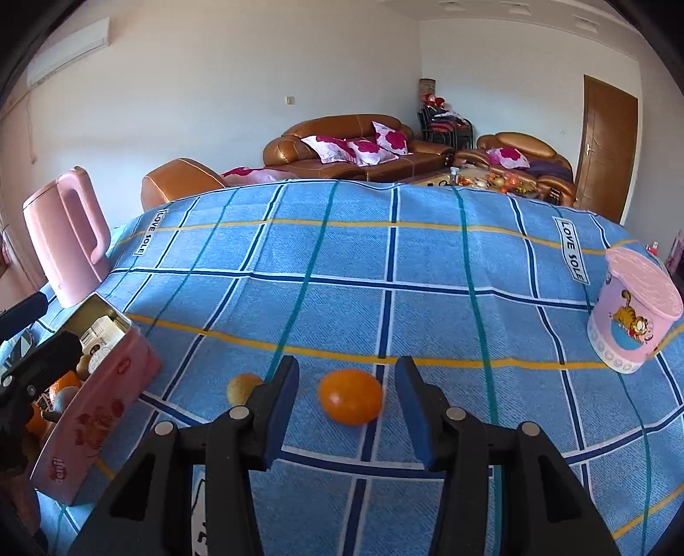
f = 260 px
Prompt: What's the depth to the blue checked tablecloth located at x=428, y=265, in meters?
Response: Close to 0.248 meters.

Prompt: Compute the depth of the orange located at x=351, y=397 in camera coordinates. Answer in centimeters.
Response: It's roughly 13.9 centimeters from the lens.

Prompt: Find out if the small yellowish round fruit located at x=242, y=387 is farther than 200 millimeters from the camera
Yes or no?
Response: No.

